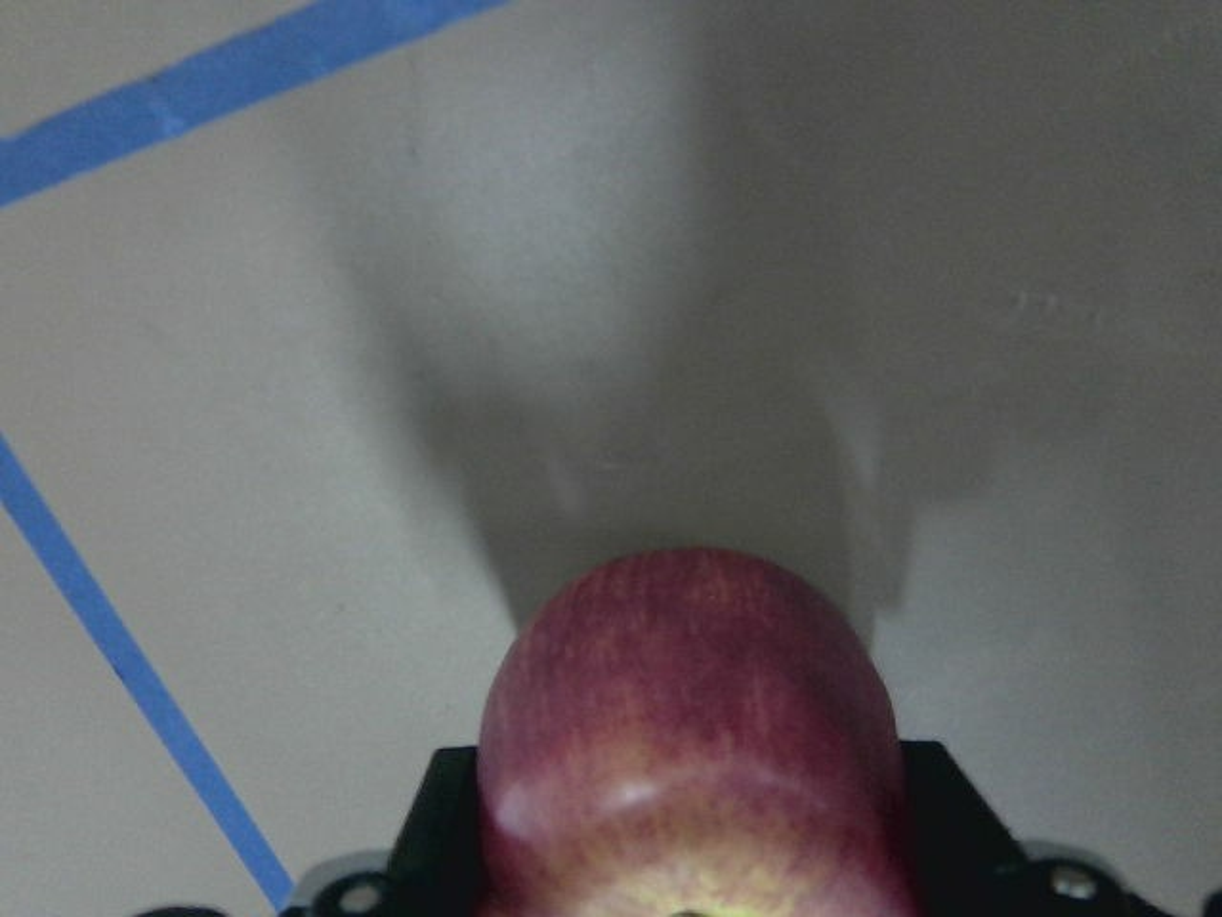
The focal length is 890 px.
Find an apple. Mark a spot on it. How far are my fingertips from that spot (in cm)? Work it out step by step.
Where the fingertips would meet: at (684, 779), depth: about 16.0 cm
Apple: at (690, 744), depth: about 12.0 cm
Ahead = object depth - fingertip depth = 12.0 - 16.0 = -4.0 cm
Right of the fingertips: about -0.2 cm
Down from the fingertips: about -1.9 cm
Straight-line distance = sqrt(ahead^2 + right^2 + down^2) = sqrt((-4.0)^2 + (-0.2)^2 + (-1.9)^2) = 4.4 cm
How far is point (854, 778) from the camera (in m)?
0.12
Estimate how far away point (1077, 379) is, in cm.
14.2
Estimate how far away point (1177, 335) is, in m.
0.14
